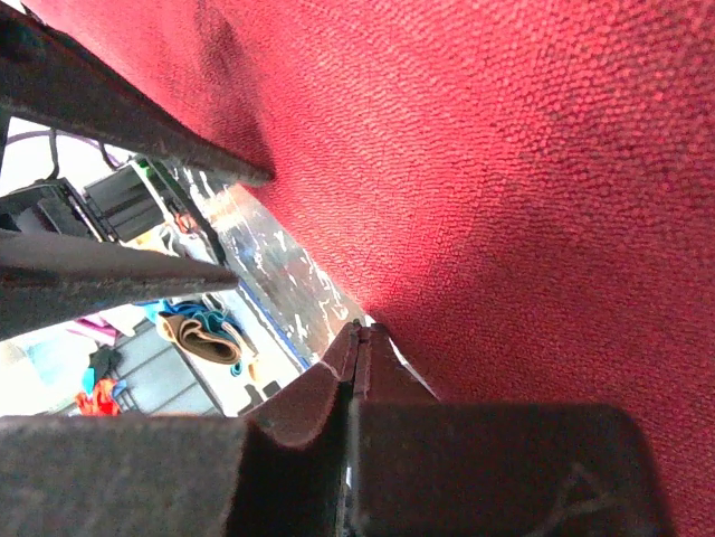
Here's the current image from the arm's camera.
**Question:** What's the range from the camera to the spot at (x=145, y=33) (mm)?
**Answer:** About 200 mm.

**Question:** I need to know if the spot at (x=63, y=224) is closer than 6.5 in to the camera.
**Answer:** No.

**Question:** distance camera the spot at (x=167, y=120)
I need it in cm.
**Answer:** About 13.2 cm.

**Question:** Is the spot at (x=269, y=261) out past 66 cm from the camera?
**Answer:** No.

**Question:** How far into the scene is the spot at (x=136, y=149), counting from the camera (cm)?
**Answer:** About 12.8 cm.

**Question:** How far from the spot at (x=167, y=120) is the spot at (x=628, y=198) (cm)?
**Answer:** About 11.5 cm.

